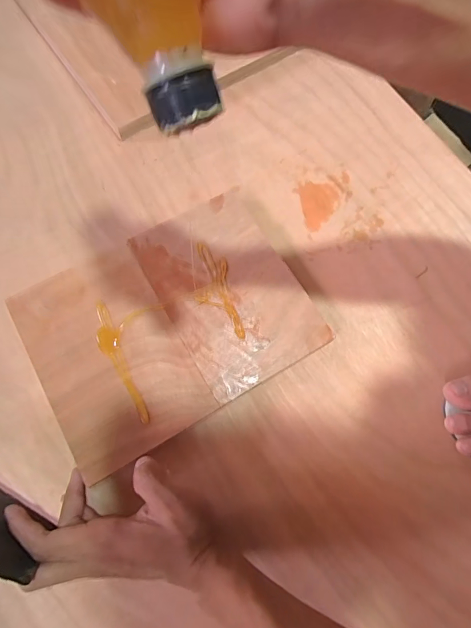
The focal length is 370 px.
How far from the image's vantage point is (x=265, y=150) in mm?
489

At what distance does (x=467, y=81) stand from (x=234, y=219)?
281 millimetres

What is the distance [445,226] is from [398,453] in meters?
0.279

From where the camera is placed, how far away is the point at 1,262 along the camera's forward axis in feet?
1.398

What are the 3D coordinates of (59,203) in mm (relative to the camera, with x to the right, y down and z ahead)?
(-219, -137, 456)

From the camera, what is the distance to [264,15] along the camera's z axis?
0.486 feet

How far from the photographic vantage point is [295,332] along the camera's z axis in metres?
0.384

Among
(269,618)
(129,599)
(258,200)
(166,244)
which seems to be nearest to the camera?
(269,618)

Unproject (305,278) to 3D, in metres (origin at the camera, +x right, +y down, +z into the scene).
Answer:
(0.081, -0.041, 0.425)

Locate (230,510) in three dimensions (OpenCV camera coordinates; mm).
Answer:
(-4, 187, 344)

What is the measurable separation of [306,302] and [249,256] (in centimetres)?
8.3

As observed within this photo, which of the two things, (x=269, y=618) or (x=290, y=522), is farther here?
(x=290, y=522)

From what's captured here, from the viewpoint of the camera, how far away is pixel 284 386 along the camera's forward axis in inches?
15.30

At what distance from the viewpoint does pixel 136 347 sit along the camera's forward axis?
374mm

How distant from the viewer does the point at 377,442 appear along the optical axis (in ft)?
1.216

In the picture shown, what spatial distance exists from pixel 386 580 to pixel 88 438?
0.308m

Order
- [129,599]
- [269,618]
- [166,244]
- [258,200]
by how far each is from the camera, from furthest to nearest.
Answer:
[258,200], [166,244], [129,599], [269,618]

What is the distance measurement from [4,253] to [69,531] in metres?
0.320

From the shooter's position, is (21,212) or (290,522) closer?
(290,522)

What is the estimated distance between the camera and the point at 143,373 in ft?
1.206

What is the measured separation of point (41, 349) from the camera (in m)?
0.376

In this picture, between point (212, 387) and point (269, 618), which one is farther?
point (212, 387)

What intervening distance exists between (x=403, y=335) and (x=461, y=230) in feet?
0.534
